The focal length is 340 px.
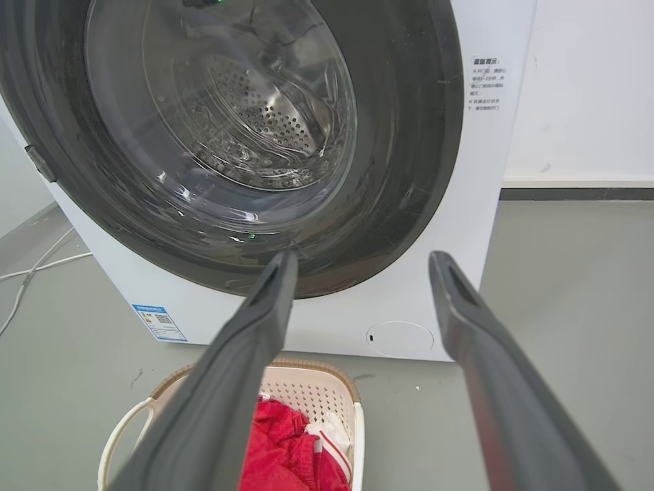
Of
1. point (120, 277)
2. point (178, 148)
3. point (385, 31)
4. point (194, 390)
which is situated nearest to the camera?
point (194, 390)

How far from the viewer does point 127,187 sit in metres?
0.449

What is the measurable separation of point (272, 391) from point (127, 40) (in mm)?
501

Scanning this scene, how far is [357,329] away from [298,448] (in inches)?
7.73

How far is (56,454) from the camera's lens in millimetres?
609

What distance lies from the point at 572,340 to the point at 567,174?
55.8 cm

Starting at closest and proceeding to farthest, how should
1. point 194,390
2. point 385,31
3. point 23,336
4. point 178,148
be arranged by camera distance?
1. point 194,390
2. point 385,31
3. point 178,148
4. point 23,336

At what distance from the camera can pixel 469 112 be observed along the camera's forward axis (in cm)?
31.6

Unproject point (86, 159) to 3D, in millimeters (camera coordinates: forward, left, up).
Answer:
(425, 289, 103)

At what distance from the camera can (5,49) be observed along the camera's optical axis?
35.2cm

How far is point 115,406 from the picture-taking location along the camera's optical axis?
67.0 centimetres

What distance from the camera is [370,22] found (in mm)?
261

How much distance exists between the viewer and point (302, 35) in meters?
0.341

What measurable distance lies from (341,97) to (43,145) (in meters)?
0.356

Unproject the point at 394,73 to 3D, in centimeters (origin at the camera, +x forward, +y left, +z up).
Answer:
(27.9, -5.6, 14.5)

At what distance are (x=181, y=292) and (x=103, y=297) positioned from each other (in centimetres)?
47.1

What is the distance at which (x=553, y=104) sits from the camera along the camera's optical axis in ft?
2.688

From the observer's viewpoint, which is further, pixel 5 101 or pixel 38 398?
pixel 38 398

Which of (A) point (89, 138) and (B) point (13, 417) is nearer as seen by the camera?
(A) point (89, 138)

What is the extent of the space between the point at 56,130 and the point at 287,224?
283 mm

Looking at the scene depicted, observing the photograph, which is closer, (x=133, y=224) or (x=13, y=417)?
(x=133, y=224)

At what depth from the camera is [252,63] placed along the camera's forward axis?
1.288ft

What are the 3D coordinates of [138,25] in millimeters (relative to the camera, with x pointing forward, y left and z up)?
(365, 199, 233)
